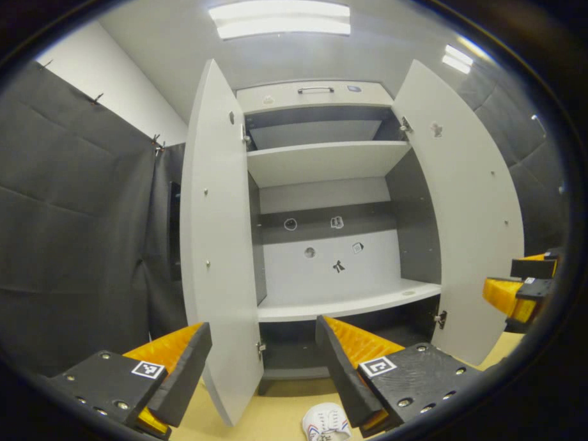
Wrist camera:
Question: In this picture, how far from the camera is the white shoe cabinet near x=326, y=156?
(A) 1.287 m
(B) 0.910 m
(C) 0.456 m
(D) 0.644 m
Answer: D

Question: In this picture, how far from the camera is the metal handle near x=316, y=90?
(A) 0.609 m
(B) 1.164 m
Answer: A

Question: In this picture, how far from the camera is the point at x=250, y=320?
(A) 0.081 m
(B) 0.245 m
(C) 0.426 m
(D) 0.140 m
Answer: C

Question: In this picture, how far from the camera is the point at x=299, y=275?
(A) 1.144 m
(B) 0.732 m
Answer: B

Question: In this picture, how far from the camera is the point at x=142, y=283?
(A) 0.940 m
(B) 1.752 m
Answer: A

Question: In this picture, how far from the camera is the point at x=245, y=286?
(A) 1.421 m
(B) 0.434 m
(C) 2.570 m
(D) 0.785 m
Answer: B

